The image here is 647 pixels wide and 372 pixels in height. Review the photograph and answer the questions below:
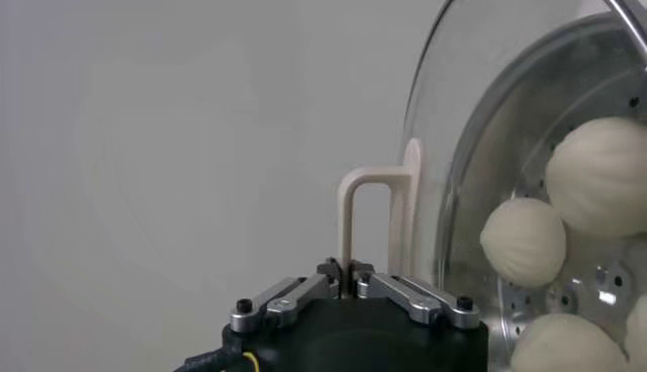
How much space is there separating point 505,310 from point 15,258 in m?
0.725

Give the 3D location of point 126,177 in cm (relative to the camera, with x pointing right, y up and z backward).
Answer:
(-31.3, 1.8, -51.6)

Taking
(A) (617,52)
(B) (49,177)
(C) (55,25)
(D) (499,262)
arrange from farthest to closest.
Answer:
1. (B) (49,177)
2. (C) (55,25)
3. (D) (499,262)
4. (A) (617,52)

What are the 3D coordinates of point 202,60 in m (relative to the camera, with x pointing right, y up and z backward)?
(-0.180, 0.187, -0.479)

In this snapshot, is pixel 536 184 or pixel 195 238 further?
pixel 195 238

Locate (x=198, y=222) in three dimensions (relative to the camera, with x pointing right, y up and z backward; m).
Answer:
(-0.204, -0.054, -0.529)

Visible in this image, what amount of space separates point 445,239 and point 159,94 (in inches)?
17.51

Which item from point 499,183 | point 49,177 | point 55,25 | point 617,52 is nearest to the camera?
point 617,52

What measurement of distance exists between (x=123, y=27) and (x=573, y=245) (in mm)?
600

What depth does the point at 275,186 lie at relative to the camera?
1.689 ft

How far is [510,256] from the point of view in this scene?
0.276 meters

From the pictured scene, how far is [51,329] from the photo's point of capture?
1.861 ft

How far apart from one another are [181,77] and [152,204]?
0.666ft

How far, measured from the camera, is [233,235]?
0.533 meters

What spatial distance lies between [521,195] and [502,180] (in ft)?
0.068

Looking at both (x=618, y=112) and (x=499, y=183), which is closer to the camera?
(x=618, y=112)

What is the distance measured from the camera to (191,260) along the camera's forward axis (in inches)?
21.41

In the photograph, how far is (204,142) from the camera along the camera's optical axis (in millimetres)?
501

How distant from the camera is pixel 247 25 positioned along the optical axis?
1.541ft

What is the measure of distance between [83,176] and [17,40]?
0.207 meters

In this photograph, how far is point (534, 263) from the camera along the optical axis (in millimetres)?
265

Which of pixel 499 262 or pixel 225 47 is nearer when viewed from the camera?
pixel 499 262

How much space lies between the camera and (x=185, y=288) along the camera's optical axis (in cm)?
55.6
